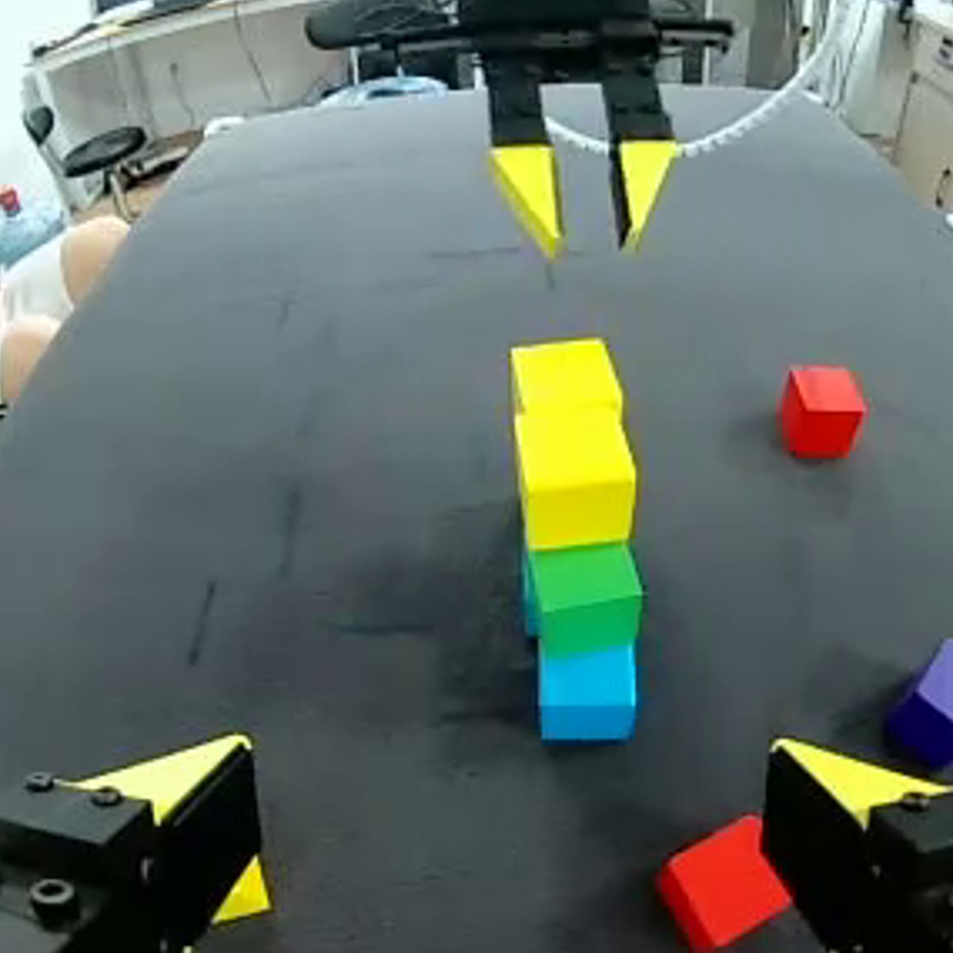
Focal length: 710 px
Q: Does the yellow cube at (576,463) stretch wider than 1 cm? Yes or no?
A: yes
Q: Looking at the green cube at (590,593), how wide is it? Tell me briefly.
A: I'd say 3.0 cm.
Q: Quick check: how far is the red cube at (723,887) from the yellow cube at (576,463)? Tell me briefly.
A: It's about 12.8 cm.
